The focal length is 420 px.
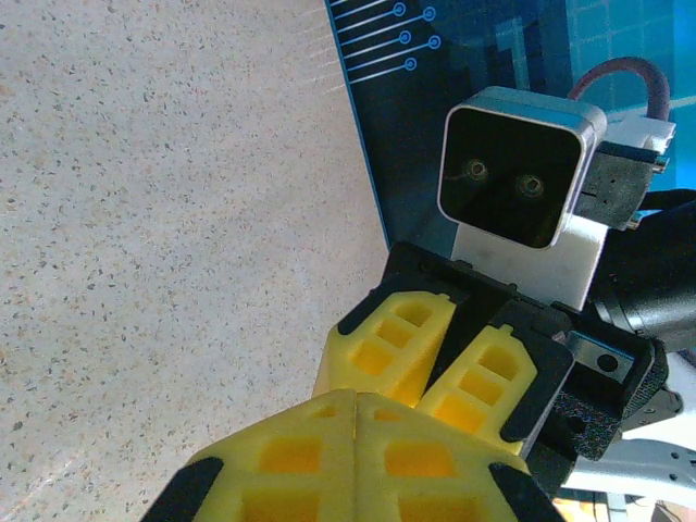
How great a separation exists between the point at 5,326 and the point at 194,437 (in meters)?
0.134

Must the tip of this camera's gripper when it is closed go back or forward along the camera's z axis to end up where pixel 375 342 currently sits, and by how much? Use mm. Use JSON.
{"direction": "forward", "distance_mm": 31}

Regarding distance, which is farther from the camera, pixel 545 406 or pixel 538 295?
pixel 538 295

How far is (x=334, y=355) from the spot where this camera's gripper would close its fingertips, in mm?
29

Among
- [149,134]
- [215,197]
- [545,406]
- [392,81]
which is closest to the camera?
[545,406]

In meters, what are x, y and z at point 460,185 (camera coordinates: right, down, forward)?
(0.038, -0.025, 0.144)

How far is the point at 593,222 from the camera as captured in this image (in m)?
0.135

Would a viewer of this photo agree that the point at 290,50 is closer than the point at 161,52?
No

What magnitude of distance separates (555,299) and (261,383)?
25.5cm

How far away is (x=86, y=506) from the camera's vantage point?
0.678 ft

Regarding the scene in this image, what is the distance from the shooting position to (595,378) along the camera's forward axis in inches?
5.66

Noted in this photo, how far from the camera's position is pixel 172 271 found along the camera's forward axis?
0.905ft

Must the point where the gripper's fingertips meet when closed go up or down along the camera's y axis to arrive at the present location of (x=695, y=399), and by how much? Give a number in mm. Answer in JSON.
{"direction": "down", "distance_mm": 53}

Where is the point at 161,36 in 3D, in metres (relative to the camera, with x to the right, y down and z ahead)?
(-0.130, -0.156, 0.292)

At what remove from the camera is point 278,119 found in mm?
427

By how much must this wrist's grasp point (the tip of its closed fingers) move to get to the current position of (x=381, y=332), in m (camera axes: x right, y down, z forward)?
(0.009, -0.012, 0.039)

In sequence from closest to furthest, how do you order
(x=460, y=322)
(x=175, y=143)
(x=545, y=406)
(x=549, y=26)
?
(x=545, y=406) < (x=460, y=322) < (x=175, y=143) < (x=549, y=26)

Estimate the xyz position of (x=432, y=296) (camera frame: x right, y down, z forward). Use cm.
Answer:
(2.8, 1.2, 14.3)

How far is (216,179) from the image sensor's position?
1.077ft

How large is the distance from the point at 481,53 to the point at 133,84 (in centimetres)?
48.8

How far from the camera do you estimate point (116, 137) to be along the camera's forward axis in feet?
0.819

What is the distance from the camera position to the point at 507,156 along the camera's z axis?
12.9 centimetres

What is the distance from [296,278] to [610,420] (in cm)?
31.4

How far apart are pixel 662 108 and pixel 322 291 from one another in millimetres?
358

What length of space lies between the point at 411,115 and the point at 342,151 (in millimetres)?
149

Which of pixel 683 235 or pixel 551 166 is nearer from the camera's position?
pixel 551 166

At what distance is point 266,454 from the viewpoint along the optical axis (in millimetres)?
69
